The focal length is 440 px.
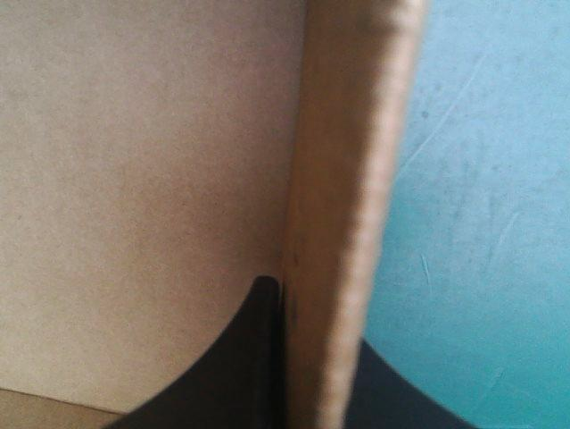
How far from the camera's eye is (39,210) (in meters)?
0.17

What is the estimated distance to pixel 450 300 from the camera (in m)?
0.17

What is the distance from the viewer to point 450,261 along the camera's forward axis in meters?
0.17

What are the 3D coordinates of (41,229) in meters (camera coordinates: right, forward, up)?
(-0.094, 0.173, -0.006)

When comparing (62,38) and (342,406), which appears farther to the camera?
(62,38)

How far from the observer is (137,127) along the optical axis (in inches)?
6.29

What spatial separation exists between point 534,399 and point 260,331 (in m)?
0.14

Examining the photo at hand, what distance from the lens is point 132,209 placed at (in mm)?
168

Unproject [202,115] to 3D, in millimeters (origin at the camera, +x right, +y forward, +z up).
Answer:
(-30, 158, 36)

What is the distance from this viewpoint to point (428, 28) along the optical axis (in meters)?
0.14

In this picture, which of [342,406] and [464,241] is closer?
[342,406]

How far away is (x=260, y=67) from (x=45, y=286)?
4.76 inches

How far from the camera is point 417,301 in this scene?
0.560 ft

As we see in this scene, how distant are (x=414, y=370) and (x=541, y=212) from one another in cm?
7.6

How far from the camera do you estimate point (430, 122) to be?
15.3cm

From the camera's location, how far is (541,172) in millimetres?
155

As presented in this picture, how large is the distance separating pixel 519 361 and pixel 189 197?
0.14 m

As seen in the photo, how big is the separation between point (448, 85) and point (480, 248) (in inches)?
2.36

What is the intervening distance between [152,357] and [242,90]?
111 mm

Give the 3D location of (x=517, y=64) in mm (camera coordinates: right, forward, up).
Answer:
(77, 146, 50)
